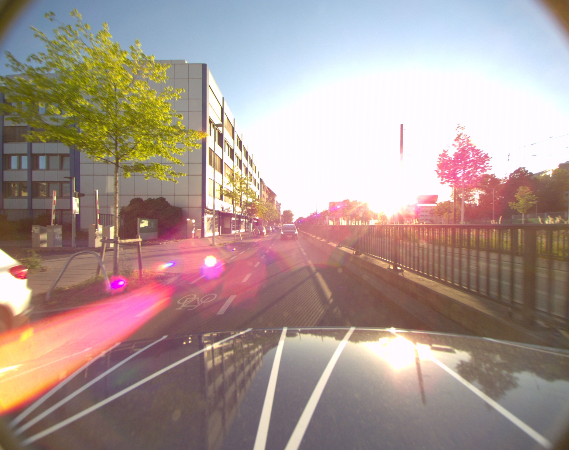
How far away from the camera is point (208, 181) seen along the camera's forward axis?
2067 centimetres

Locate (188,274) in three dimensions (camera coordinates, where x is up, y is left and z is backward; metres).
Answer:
(-1.66, 3.40, -6.97)

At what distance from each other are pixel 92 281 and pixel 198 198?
662 inches

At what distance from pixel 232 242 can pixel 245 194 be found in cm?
420

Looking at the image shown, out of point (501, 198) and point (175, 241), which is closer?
point (175, 241)

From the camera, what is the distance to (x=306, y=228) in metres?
25.7

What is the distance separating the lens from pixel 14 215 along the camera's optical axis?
24.2 metres

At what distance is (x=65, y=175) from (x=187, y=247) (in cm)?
2342

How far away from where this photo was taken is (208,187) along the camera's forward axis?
21139 millimetres

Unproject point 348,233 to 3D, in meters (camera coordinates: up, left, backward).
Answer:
(-0.25, -2.44, -7.75)

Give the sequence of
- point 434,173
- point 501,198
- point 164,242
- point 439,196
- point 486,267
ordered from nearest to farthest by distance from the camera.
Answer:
point 486,267 → point 434,173 → point 164,242 → point 439,196 → point 501,198

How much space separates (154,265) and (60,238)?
24.0 ft

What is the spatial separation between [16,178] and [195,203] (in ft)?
77.8

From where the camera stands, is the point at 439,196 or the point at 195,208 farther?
the point at 195,208

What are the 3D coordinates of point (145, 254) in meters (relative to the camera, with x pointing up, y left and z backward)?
(-1.39, 7.26, -10.33)

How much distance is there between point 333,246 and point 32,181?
36.0m

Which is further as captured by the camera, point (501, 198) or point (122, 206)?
point (501, 198)

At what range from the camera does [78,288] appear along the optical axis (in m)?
5.05

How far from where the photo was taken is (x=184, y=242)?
649 inches

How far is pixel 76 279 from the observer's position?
5718 mm

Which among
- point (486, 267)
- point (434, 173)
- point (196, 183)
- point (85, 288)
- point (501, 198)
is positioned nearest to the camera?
point (85, 288)

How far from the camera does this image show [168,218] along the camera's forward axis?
17.5 meters

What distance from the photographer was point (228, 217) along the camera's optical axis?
3095cm
